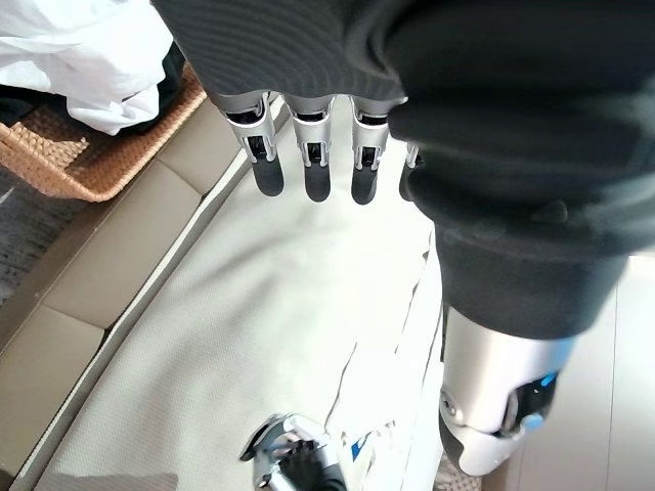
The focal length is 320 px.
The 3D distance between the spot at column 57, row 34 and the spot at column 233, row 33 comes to 33 cm.
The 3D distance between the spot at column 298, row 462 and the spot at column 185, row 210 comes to 35 cm.
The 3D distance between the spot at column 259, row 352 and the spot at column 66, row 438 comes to 21 cm.
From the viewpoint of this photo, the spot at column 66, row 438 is 33 cm away.
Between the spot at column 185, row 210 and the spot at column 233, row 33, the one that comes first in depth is the spot at column 233, row 33.
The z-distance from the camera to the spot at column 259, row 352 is 39 cm.
